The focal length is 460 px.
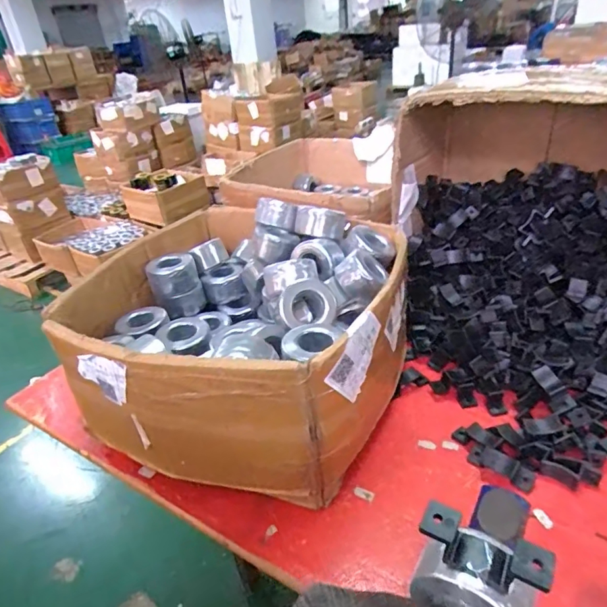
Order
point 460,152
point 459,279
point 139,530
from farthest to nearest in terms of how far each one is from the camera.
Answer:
1. point 139,530
2. point 460,152
3. point 459,279

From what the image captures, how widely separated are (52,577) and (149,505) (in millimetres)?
288

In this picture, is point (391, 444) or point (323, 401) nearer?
point (323, 401)

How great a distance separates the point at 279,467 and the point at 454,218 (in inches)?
18.44

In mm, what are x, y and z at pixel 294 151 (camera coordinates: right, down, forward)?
(-20, -340, 1023)

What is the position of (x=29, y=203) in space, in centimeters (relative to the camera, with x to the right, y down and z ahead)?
(-143.5, -52.5, 240.2)

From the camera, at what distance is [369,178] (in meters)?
1.03

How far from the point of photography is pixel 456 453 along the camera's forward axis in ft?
1.61

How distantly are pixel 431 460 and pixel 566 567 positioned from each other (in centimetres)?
14.4

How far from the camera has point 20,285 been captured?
2481 mm

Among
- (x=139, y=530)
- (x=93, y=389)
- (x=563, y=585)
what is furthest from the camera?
(x=139, y=530)

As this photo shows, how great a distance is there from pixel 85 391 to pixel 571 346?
546 millimetres

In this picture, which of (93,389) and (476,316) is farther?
(476,316)

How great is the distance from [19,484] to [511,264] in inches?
63.33

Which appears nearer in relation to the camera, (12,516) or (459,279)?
(459,279)

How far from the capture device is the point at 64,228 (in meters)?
2.43

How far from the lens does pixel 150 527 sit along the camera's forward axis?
4.440ft

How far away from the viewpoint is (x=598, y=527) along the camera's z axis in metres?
0.41

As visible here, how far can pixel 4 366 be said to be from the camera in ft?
7.34

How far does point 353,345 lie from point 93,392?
27.0 centimetres

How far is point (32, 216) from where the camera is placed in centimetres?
245.2

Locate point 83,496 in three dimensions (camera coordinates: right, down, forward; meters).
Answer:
(-0.687, 0.605, 1.437)

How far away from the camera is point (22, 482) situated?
4.889 ft
